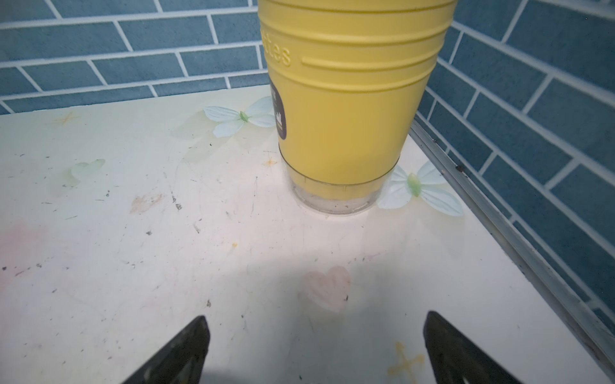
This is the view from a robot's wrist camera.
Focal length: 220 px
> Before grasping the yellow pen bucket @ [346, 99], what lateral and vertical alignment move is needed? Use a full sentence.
In its own frame, the gripper should go toward the yellow pen bucket @ [346, 99] by 0.7 inches right and 3.1 inches up.
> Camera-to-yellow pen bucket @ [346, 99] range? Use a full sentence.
The yellow pen bucket @ [346, 99] is at a depth of 4.7 inches.
